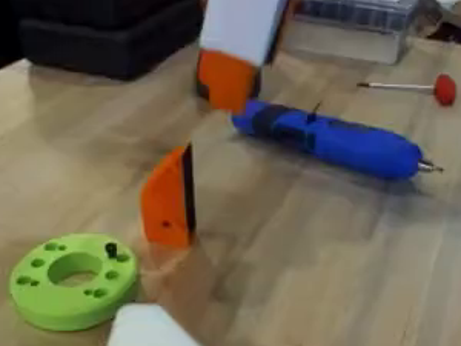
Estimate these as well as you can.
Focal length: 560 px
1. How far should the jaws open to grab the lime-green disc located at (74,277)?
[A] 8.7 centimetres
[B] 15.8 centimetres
[A] 8.7 centimetres
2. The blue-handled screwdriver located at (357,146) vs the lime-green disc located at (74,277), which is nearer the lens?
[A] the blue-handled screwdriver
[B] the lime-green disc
[B] the lime-green disc
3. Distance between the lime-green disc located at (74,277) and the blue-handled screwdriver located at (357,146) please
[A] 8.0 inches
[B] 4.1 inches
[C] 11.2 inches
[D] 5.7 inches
[C] 11.2 inches
